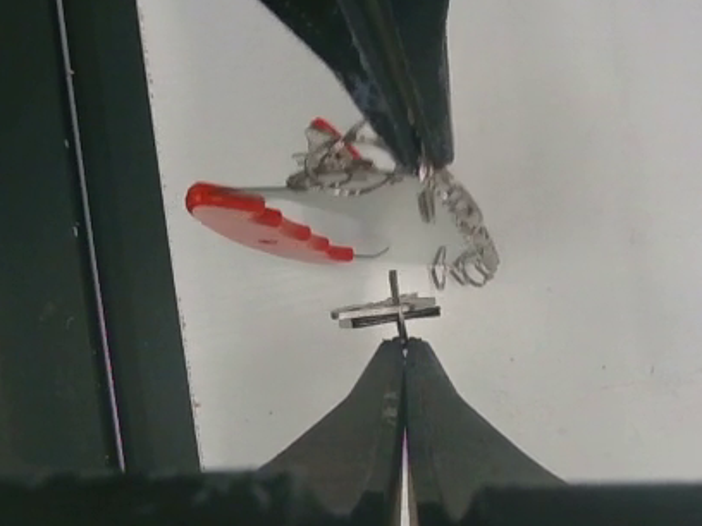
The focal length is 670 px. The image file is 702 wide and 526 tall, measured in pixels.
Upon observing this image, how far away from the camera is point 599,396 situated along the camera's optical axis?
12.73 inches

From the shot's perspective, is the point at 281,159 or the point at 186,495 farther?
the point at 281,159

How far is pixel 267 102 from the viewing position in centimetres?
32.5

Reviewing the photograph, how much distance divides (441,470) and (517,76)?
293mm

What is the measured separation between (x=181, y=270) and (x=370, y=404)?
227mm

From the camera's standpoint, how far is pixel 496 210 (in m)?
0.33

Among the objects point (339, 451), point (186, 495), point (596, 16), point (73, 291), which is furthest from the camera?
point (596, 16)

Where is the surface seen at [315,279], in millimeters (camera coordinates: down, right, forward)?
(8, -16, 319)

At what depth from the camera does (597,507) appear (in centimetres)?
3.1

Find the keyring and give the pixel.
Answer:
(296,222)

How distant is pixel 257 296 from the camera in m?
0.32

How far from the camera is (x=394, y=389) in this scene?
0.366 ft

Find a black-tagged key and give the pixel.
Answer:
[393,311]

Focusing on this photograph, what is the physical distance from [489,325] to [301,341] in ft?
0.30

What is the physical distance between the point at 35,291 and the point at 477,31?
0.795ft

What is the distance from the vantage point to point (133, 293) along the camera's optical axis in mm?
314

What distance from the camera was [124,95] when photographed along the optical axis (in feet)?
1.06

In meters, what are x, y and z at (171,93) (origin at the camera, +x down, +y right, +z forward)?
(-0.079, -0.083, 0.323)

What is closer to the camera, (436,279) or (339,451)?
(339,451)
